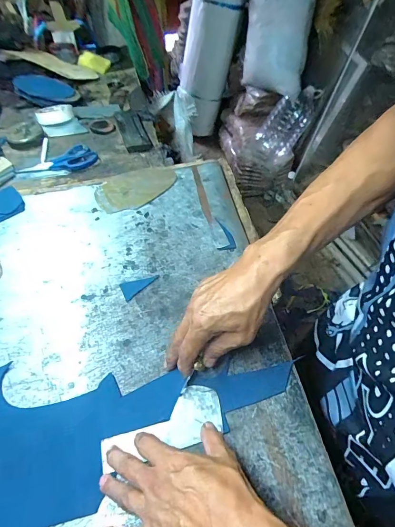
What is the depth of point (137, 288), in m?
0.479
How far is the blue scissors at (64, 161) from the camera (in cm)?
68.8
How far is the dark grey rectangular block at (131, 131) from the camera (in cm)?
77.4
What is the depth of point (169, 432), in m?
0.368
